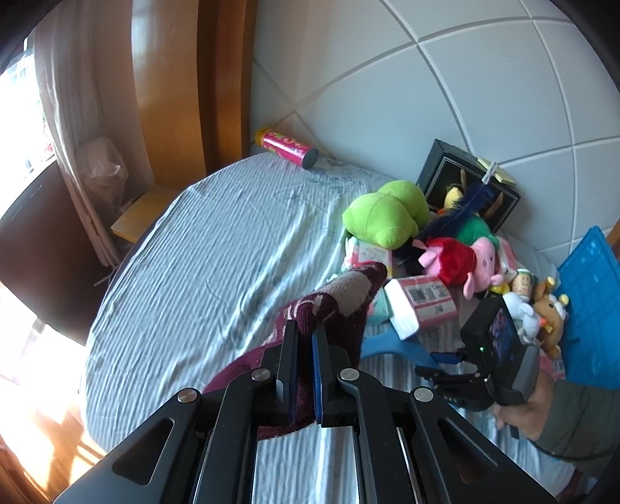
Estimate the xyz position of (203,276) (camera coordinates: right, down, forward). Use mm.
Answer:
(-180, 20, 394)

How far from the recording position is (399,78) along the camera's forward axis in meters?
0.461

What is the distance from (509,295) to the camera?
355 millimetres

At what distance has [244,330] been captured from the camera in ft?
1.131

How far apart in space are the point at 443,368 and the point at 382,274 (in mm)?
306

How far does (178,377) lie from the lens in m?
0.284

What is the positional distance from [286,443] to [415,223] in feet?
1.521

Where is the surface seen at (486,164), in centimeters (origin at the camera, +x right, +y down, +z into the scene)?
(49.1, -27.2, 47.1)

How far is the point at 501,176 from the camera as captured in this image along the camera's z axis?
0.444m

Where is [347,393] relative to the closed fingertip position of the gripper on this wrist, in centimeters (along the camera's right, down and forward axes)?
(1.5, 1.0, -5.6)

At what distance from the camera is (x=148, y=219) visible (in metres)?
0.719

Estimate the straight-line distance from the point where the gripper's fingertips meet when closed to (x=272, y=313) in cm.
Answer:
24.4

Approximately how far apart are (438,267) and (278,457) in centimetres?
39.8

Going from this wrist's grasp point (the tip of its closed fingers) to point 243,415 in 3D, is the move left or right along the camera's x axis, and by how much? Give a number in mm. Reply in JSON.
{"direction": "left", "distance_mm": 18}

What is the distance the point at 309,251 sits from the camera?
45.4 centimetres

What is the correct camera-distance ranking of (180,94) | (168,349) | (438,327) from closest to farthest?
(168,349) < (438,327) < (180,94)

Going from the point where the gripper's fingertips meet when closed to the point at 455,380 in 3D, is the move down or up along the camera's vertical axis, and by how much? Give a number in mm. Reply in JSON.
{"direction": "down", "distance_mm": 112}

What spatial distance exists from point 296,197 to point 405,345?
1.308ft

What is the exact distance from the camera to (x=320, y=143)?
2.276 feet

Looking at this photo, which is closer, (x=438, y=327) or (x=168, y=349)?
(x=168, y=349)

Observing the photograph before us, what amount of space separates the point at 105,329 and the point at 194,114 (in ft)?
2.028

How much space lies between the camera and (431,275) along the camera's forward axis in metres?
0.396

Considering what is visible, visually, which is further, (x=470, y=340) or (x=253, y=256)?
(x=253, y=256)

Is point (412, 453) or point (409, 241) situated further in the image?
point (409, 241)

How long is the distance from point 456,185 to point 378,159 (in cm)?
26.1

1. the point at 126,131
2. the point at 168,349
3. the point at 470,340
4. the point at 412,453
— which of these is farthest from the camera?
the point at 126,131

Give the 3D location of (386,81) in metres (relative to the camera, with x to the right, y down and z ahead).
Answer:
(0.219, -0.497, 0.481)
